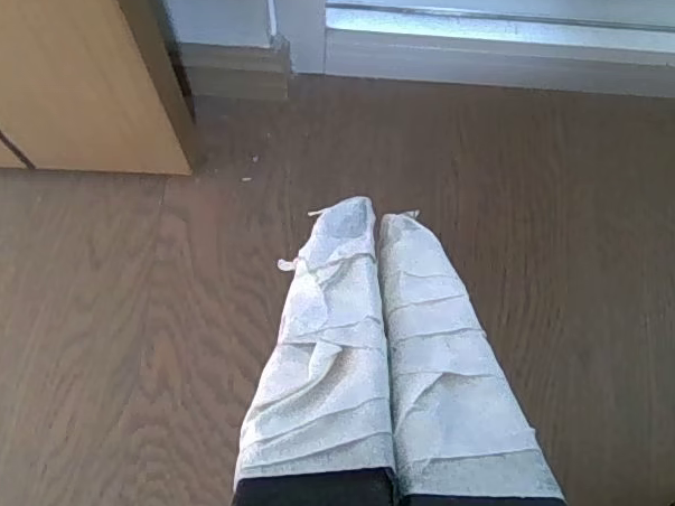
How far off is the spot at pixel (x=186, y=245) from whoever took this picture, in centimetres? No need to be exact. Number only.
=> 71
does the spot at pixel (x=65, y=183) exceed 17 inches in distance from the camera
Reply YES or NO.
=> YES
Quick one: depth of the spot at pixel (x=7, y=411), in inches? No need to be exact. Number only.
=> 26
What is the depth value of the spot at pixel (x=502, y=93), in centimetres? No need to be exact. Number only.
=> 77
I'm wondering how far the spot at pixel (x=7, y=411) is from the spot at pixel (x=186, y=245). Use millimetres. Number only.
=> 225
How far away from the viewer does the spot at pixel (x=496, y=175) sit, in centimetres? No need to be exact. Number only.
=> 75
